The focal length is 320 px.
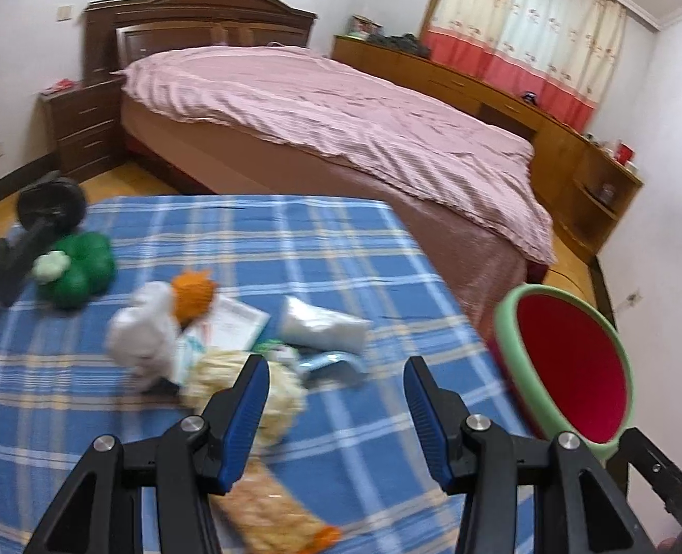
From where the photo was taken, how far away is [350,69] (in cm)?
212.7

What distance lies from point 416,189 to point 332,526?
0.75 metres

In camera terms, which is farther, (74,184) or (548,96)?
(548,96)

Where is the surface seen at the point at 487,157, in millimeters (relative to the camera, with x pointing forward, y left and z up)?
(1026, -539, 443)

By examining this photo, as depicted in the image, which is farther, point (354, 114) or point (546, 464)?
point (354, 114)

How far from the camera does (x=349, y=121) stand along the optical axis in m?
0.93

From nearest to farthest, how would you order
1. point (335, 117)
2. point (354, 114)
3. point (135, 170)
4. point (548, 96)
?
point (335, 117)
point (354, 114)
point (135, 170)
point (548, 96)

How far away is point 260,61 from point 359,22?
2029 mm

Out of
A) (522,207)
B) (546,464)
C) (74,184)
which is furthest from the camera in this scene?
(522,207)

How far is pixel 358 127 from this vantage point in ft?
2.94

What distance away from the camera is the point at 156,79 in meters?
1.10

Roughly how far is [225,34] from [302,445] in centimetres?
245.7

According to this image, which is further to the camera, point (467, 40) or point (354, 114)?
point (467, 40)

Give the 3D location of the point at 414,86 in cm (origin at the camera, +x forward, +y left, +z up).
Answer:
(266.0, -71.9, 186.4)

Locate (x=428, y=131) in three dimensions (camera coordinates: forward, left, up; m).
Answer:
(1.142, -0.348, 0.582)

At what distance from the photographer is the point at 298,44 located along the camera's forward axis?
89.75 inches

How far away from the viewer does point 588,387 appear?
1.145 ft

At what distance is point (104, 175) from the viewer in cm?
128.6

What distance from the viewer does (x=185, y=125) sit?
1.02 metres

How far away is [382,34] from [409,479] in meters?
3.89

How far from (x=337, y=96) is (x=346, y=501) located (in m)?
1.50

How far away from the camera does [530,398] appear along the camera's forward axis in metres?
0.24

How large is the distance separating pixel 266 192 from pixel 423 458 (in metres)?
0.93
